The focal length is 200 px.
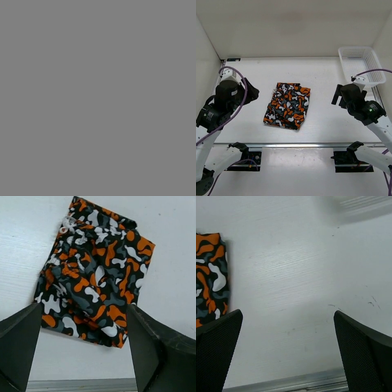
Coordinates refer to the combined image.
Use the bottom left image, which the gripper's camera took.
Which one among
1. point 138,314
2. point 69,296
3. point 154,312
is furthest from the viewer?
point 154,312

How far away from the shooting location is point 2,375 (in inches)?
3.43

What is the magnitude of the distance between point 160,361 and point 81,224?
0.422m

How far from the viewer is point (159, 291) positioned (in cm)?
59.9

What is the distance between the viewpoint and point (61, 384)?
1.483 ft

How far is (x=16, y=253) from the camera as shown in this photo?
42.2 cm

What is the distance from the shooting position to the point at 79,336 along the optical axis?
0.449m

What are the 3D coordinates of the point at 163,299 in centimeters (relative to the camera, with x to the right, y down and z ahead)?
(19.3, 1.5, 60.6)

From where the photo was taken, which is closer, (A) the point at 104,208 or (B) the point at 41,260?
(B) the point at 41,260

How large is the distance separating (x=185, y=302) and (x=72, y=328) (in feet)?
1.280

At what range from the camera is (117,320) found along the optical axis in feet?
1.589

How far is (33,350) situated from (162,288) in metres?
0.529

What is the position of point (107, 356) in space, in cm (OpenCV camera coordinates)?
(2.4, 15.3, 50.9)

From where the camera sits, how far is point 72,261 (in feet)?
1.460

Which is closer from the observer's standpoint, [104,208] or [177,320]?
[104,208]

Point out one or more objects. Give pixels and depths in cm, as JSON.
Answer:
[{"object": "shorts", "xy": [94, 270], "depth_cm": 47.5}]

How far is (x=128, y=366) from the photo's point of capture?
1.755 feet

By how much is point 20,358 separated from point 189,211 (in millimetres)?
746
